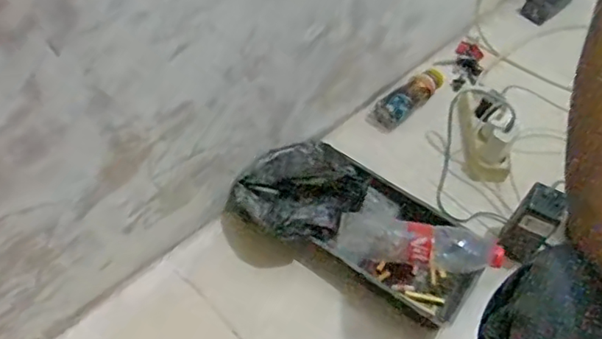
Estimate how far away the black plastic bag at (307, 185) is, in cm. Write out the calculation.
Edge pixels: (254, 160), (336, 235)
Actual size ≈ 16.0 cm
Apparent size = √((336 - 254)² + (235 - 160)²) = 111 px
Focal length ≈ 550 px
Depth = focal length · actual size / apparent size = 550 · 16.0 / 111 = 79.3 cm
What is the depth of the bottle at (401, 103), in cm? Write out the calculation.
Edge pixels: (373, 125), (440, 72)
Actual size ≈ 15.3 cm
Apparent size = √((440 - 373)² + (125 - 72)²) = 85 px
Depth = focal length · actual size / apparent size = 550 · 15.3 / 85 = 99.0 cm
